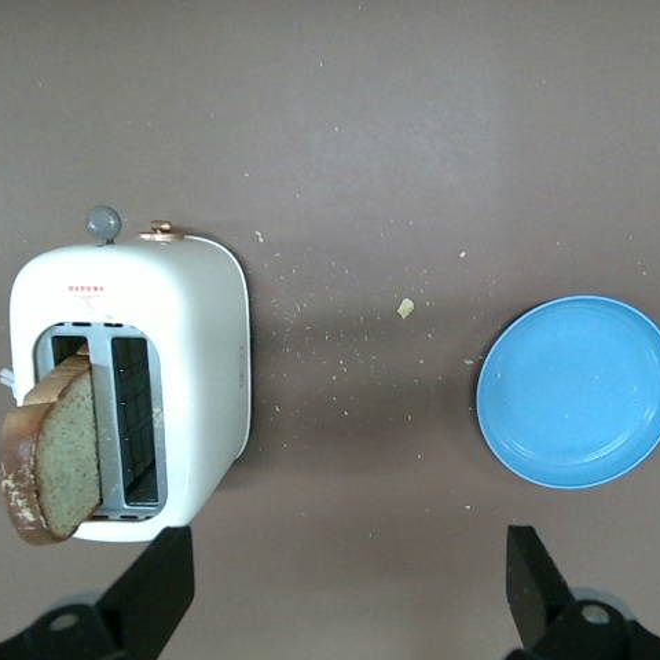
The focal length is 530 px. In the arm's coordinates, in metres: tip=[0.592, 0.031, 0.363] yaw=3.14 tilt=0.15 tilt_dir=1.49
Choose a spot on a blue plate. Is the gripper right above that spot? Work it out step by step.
Blue plate: at (578, 381)
Where the gripper would land: (378, 311)
Error right in the picture ≈ 0.199 m
Error up in the picture ≈ -0.076 m
Picture right, in the arm's axes = (cos(yaw), sin(yaw)) = (cos(3.14), sin(3.14)) = (-1.000, 0.002)
Picture up, in the arm's axes = (-sin(yaw), cos(yaw)) = (-0.002, -1.000)
Move = error right * picture right + error up * picture up = 0.199 * (-1.000, 0.002) + (-0.076) * (-0.002, -1.000) = (-0.199, 0.076) m
New position = tip + move = (0.592, 0.031) + (-0.199, 0.076) = (0.393, 0.107) m
Length of the move = sqrt((-0.199)^2 + 0.076^2) = 0.213 m
Lined up (within 0.02 m)? 0.213 >= 0.02, so no
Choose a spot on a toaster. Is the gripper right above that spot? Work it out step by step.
Toaster: at (156, 301)
Where the gripper would land: (378, 311)
Error right in the picture ≈ -0.147 m
Error up in the picture ≈ 0.040 m
Picture right, in the arm's axes = (cos(yaw), sin(yaw)) = (cos(3.14), sin(3.14)) = (-1.000, 0.002)
Picture up, in the arm's axes = (-sin(yaw), cos(yaw)) = (-0.002, -1.000)
Move = error right * picture right + error up * picture up = -0.147 * (-1.000, 0.002) + 0.040 * (-0.002, -1.000) = (0.147, -0.040) m
New position = tip + move = (0.592, 0.031) + (0.147, -0.040) = (0.739, -0.009) m
Length of the move = sqrt(0.147^2 + (-0.040)^2) = 0.152 m
Lined up (within 0.02 m)? 0.152 >= 0.02, so no
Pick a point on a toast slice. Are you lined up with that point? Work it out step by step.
Toast slice: at (48, 433)
Where the gripper would land: (378, 311)
Error right in the picture ≈ -0.198 m
Error up in the picture ≈ -0.030 m
Picture right, in the arm's axes = (cos(yaw), sin(yaw)) = (cos(3.14), sin(3.14)) = (-1.000, 0.002)
Picture up, in the arm's axes = (-sin(yaw), cos(yaw)) = (-0.002, -1.000)
Move = error right * picture right + error up * picture up = -0.198 * (-1.000, 0.002) + (-0.030) * (-0.002, -1.000) = (0.198, 0.030) m
New position = tip + move = (0.592, 0.031) + (0.198, 0.030) = (0.790, 0.061) m
Length of the move = sqrt(0.198^2 + 0.030^2) = 0.200 m
Lined up (within 0.02 m)? 0.200 >= 0.02, so no
